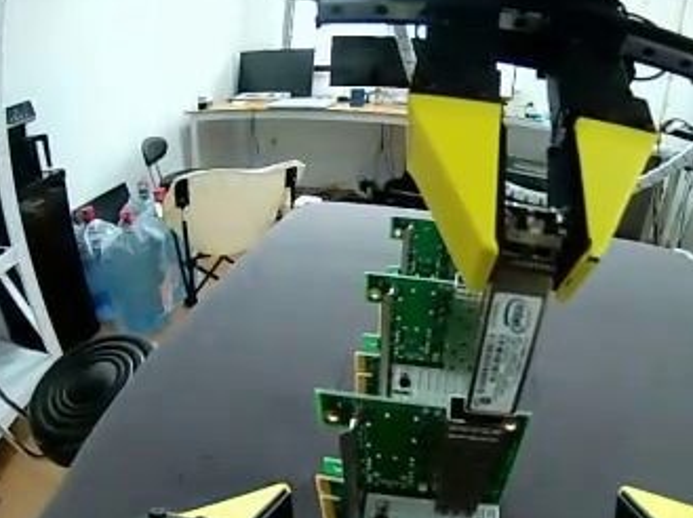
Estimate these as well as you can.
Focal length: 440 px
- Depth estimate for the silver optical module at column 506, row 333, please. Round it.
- 10 cm
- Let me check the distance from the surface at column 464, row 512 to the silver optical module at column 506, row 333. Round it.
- 7 cm
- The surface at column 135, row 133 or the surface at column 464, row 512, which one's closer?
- The surface at column 464, row 512
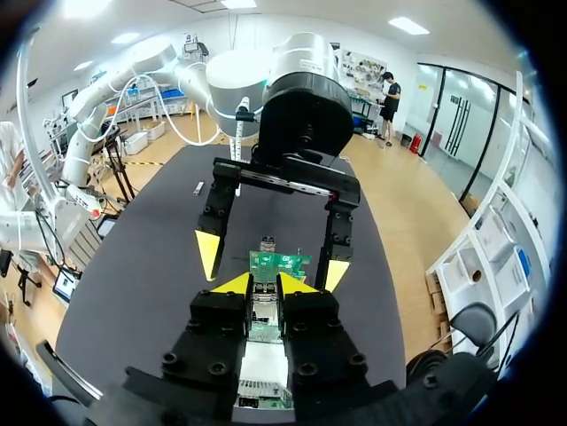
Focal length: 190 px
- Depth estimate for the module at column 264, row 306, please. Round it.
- 13 cm
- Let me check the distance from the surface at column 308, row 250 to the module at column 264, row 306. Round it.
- 25 cm
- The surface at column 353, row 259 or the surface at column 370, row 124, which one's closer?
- The surface at column 353, row 259
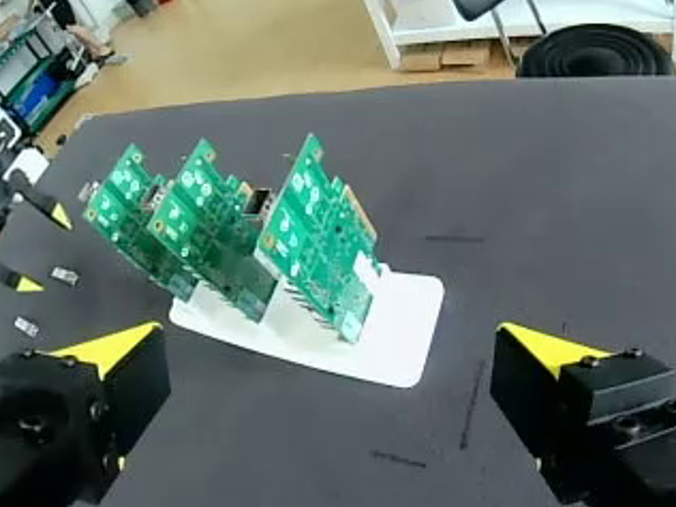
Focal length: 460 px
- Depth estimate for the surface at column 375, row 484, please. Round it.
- 25 cm
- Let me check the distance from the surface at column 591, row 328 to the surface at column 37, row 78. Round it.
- 423 cm
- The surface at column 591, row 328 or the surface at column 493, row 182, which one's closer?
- The surface at column 591, row 328
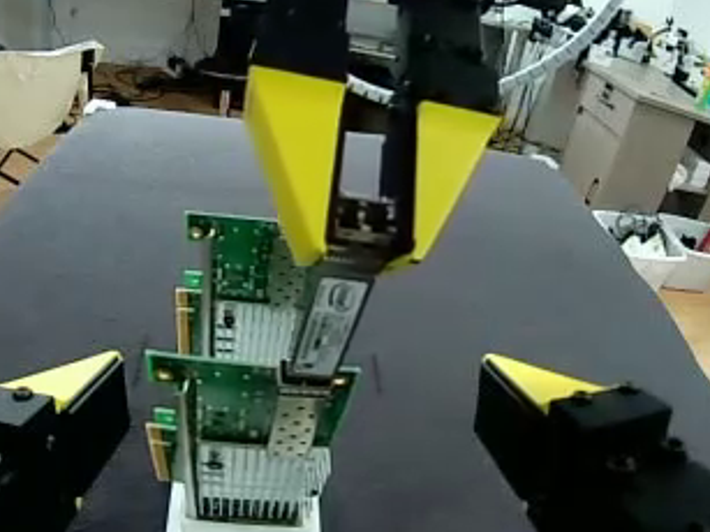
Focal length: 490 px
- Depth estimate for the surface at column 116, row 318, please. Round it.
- 33 cm
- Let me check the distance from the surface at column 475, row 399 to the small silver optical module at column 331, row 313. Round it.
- 25 cm
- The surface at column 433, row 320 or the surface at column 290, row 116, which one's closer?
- The surface at column 290, row 116
